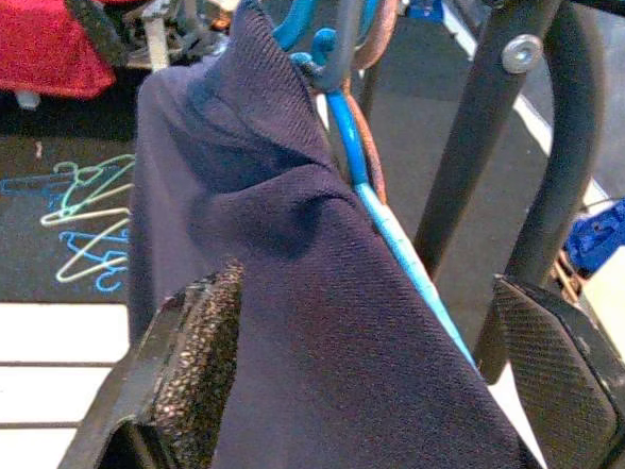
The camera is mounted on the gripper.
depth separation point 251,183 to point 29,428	26.0 inches
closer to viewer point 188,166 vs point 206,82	point 206,82
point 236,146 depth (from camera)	5.2 inches
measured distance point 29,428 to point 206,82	35.5 inches
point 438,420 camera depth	3.7 inches
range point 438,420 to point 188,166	4.9 inches
